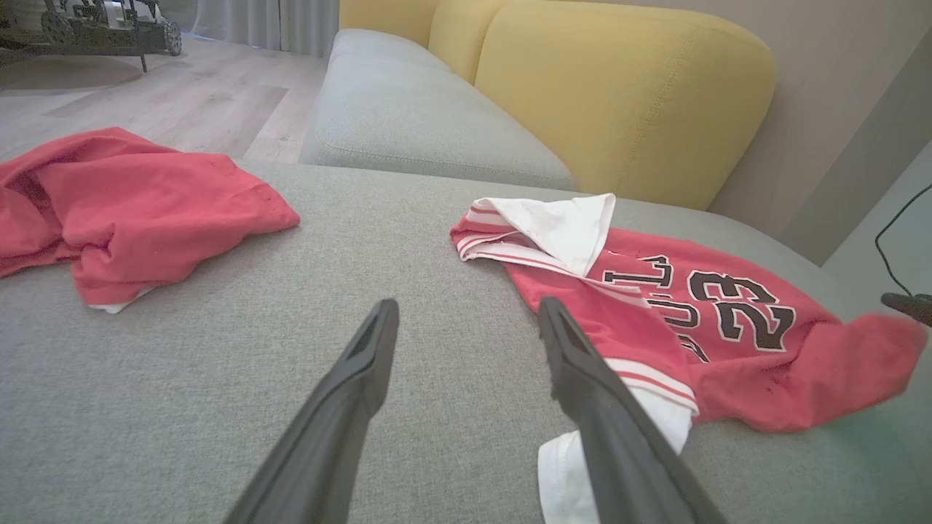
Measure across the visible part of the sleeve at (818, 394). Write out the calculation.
True size: about 5.6 cm
Edge pixels: (802, 347), (827, 421)
Size in the image = sqrt((827 - 802)^2 + (421 - 347)^2) = 78 px
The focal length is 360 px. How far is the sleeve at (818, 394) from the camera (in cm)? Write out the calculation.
Distance = focal length * true size / size in the image = 360 * 5.6 / 78 = 25.8 cm
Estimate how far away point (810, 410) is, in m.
0.251
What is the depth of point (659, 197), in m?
0.732
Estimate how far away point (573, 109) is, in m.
0.817
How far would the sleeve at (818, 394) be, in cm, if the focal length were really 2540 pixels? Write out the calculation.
Distance = focal length * true size / size in the image = 2540 * 5.6 / 78 = 182.4 cm
